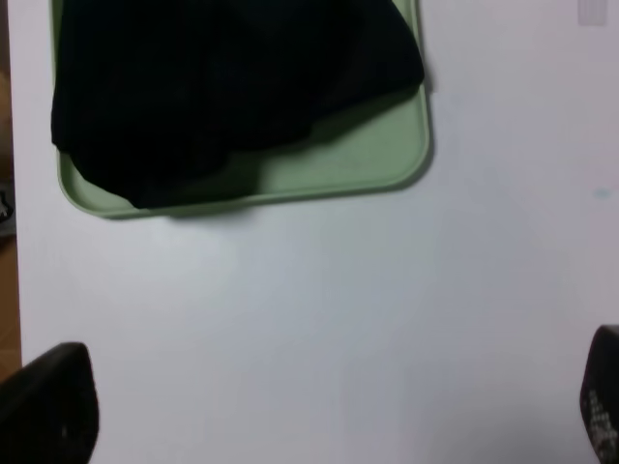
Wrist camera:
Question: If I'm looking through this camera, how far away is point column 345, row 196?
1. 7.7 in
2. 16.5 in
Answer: 2. 16.5 in

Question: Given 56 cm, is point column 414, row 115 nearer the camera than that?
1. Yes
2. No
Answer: 1. Yes

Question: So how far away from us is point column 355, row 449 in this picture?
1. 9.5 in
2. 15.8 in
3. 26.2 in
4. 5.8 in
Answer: 2. 15.8 in

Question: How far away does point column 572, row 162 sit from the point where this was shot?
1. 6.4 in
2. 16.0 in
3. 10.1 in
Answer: 2. 16.0 in

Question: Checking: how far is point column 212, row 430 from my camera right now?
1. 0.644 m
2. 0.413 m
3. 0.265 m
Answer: 2. 0.413 m

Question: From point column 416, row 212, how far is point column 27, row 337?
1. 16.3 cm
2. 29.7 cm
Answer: 2. 29.7 cm

